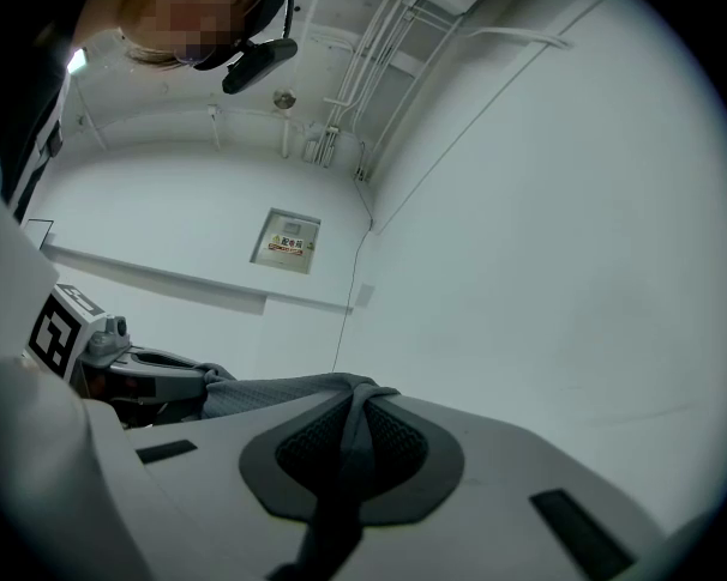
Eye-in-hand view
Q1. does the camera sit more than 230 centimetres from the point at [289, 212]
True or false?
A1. false

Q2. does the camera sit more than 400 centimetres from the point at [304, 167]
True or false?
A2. false

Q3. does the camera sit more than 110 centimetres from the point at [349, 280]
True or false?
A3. true

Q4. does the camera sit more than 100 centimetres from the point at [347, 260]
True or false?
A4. true

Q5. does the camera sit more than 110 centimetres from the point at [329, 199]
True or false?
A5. true

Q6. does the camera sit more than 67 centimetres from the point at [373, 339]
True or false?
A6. true

